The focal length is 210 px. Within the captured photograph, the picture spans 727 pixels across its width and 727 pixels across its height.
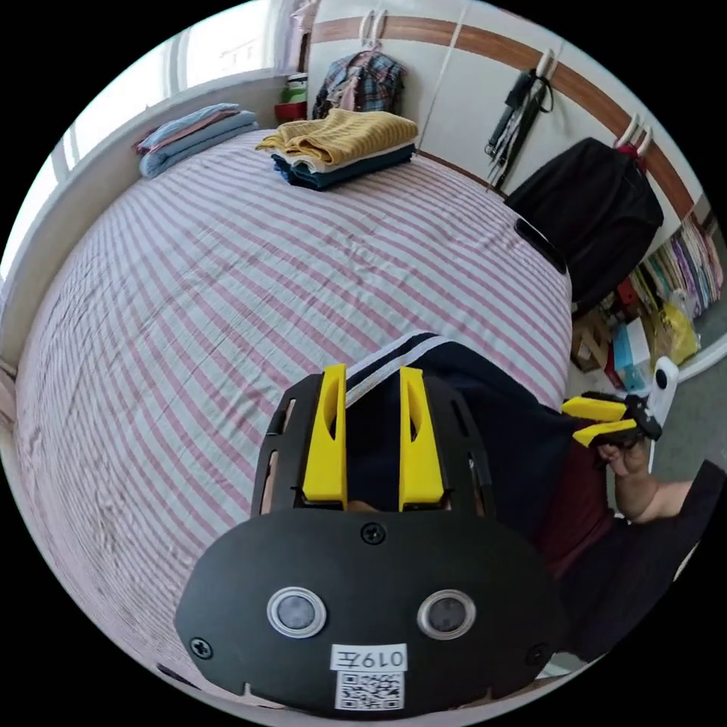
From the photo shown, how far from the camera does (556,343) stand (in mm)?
334

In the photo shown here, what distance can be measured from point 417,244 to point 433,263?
0.172ft

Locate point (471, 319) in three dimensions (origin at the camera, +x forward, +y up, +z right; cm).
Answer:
(32.9, 8.1, 17.7)

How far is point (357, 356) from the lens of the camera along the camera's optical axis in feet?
0.96

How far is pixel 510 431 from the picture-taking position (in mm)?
233

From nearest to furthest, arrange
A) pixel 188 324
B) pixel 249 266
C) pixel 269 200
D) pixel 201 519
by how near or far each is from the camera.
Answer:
1. pixel 201 519
2. pixel 188 324
3. pixel 249 266
4. pixel 269 200

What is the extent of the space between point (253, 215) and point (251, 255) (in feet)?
0.47

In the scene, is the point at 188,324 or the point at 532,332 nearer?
the point at 188,324

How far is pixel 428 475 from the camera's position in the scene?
67 millimetres

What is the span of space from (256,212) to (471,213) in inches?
20.85

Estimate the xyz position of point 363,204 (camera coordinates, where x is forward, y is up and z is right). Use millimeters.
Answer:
(401, 372, -8)

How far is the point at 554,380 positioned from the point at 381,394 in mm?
346

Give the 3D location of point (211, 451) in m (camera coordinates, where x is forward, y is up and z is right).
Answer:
(0.226, -0.112, -0.207)

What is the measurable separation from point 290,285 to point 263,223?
0.656 feet

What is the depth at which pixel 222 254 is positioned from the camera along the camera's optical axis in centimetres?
32.6

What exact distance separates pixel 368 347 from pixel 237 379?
19.0 centimetres

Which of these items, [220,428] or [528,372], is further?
[528,372]

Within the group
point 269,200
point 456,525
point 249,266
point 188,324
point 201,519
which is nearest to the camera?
point 456,525

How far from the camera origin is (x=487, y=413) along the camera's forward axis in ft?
0.78

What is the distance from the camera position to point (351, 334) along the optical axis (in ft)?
0.99

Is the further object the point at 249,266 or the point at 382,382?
the point at 249,266

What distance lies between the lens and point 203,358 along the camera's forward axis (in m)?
0.26

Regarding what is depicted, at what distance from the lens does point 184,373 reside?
25.2 centimetres
